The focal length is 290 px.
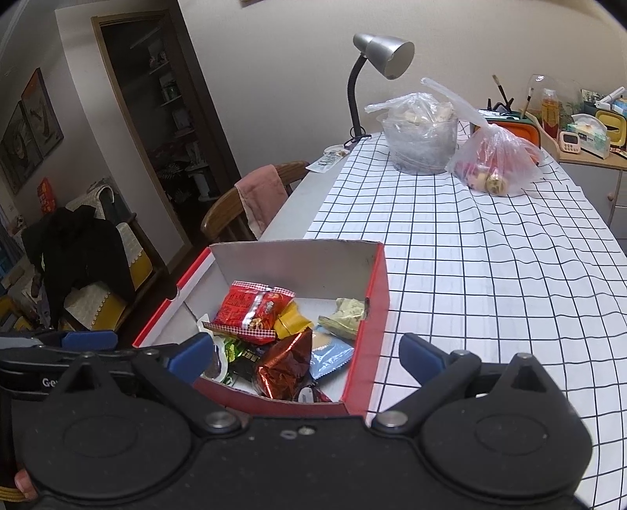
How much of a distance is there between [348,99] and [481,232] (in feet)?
2.109

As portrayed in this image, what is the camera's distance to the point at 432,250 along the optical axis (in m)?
0.470

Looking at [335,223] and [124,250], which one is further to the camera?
[124,250]

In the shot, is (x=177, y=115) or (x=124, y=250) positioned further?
(x=177, y=115)

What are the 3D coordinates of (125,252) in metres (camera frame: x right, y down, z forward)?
(-1.161, -0.092, 1.595)

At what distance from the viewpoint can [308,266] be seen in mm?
416

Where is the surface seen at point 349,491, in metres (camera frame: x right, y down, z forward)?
(0.007, 0.037, 0.038)

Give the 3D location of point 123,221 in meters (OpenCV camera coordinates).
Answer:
(-1.248, -0.307, 1.673)

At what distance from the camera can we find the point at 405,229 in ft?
1.751

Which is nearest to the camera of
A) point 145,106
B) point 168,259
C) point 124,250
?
point 124,250

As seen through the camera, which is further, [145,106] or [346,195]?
[145,106]

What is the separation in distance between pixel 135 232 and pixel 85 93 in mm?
1079

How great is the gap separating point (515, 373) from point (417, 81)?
3.570 feet

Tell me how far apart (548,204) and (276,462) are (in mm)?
701

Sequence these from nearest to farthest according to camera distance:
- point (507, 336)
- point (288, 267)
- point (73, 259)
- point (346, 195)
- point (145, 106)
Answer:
1. point (507, 336)
2. point (288, 267)
3. point (346, 195)
4. point (73, 259)
5. point (145, 106)

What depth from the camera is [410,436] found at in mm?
53

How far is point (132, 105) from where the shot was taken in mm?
2350

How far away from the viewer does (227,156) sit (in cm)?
265.7

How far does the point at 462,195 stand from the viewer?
1.844 feet

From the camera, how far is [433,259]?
17.79 inches

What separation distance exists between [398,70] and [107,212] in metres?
1.841

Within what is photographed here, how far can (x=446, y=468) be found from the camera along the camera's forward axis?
0.039 meters

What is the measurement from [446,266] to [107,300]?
179.7 centimetres
